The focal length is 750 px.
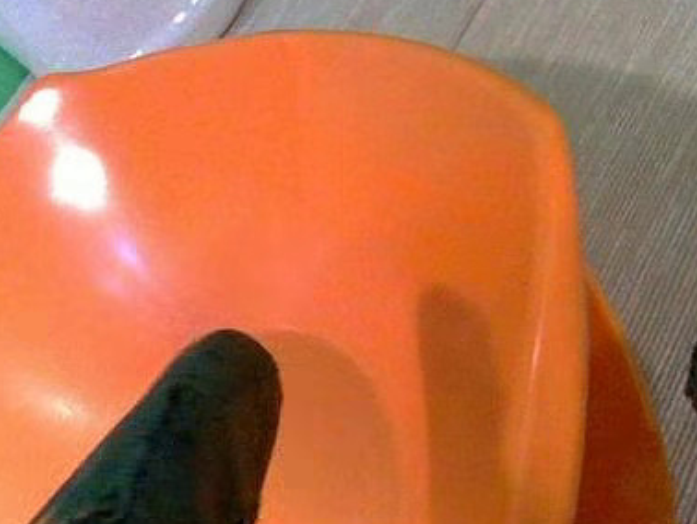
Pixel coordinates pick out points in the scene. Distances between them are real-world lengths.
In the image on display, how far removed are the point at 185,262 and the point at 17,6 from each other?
13.9 cm

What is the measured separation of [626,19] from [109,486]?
0.176 meters

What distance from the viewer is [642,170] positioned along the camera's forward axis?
166 millimetres

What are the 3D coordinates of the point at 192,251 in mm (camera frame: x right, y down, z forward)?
(-39, -2, 196)

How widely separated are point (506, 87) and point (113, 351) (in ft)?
0.426

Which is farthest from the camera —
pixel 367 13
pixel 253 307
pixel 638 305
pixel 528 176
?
pixel 367 13

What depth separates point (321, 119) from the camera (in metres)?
0.165

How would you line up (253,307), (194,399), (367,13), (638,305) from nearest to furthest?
1. (194,399)
2. (638,305)
3. (253,307)
4. (367,13)

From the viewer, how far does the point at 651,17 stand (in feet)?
0.613

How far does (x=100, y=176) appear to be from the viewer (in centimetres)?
19.7

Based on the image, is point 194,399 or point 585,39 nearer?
point 194,399

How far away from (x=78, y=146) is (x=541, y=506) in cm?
15.4

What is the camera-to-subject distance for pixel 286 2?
29.0 cm

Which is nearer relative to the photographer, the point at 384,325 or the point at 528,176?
the point at 528,176

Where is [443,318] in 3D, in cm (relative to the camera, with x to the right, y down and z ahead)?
(1.9, 1.1, 14.5)

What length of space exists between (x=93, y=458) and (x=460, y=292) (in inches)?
3.30

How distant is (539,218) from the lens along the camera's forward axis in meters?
0.101

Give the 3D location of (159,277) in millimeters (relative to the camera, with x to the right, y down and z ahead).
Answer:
(-48, 4, 200)

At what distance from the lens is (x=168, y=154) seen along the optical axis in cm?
19.0

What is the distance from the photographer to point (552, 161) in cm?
10.5

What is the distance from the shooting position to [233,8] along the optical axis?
303 mm

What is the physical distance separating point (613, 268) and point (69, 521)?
0.408 feet

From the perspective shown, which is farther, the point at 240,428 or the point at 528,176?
the point at 528,176
